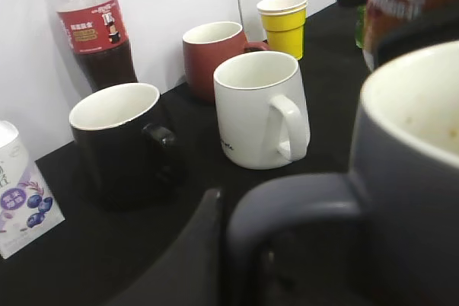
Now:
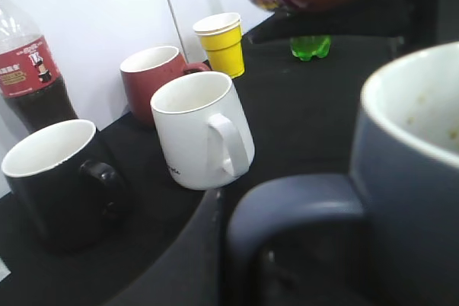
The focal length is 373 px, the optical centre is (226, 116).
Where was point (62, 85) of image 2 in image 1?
[128, 49]
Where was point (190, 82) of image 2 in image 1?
[256, 60]
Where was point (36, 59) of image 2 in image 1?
[108, 19]
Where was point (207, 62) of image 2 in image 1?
[266, 42]
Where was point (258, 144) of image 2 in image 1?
[314, 130]
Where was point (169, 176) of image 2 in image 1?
[221, 151]
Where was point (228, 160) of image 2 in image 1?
[286, 143]
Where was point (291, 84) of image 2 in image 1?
[352, 75]
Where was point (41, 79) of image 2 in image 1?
[111, 39]
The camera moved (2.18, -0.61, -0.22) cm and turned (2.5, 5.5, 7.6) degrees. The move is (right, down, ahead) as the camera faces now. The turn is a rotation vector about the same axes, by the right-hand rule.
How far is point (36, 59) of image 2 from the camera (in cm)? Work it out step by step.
In image 1: (108, 19)
Lens distortion: small
With the camera's turn undone = (108, 19) rotated by (-2.5, -5.5, -7.6) degrees = (57, 52)
Parallax in x = 57 - 36 = 21 px
Pixels from centre = 57 - 226 = -169 px
Depth = (focal length * move right - pixels from centre * move ahead) / parallax = (373 * 2.18 - (-169) * (-0.22)) / 21 = (813.14 - 37.18) / 21 = 775.96 / 21 = 37.0 cm
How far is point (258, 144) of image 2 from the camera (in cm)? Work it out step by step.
In image 1: (314, 130)
Lens distortion: small
With the camera's turn undone = (314, 130) rotated by (-2.5, -5.5, -7.6) degrees = (279, 137)
Parallax in x = 279 - 258 = 21 px
Pixels from centre = 279 - 226 = 53 px
Depth = (focal length * move right - pixels from centre * move ahead) / parallax = (373 * 2.18 - 53 * (-0.22)) / 21 = (813.14 - (-11.66)) / 21 = 824.8 / 21 = 39.3 cm
